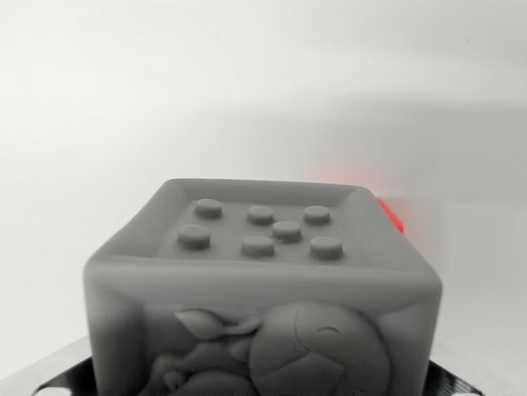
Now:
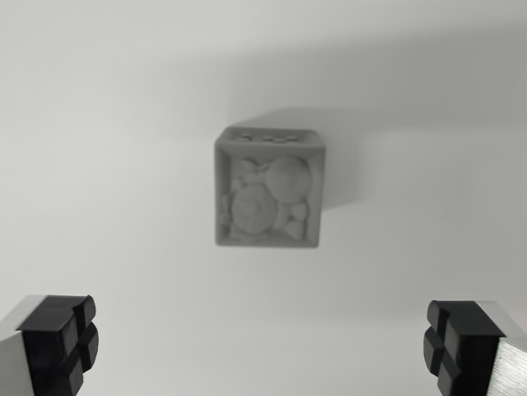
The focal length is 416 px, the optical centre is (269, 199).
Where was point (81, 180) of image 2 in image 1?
out of view
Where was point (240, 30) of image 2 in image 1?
out of view
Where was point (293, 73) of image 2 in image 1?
out of view
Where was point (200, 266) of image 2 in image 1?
out of view
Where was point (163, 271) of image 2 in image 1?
out of view
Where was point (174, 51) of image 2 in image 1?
out of view
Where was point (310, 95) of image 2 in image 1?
out of view
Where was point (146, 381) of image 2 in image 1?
out of view
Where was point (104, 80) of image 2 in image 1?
out of view
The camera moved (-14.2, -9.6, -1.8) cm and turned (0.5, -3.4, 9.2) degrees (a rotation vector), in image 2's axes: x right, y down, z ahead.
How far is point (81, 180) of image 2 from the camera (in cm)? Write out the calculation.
Same point in image 1: out of view, so can't triangulate
Depth by eye ≈ 26.0 cm
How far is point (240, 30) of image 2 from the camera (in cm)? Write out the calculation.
Same point in image 1: out of view, so can't triangulate
Depth by eye ≈ 23.5 cm
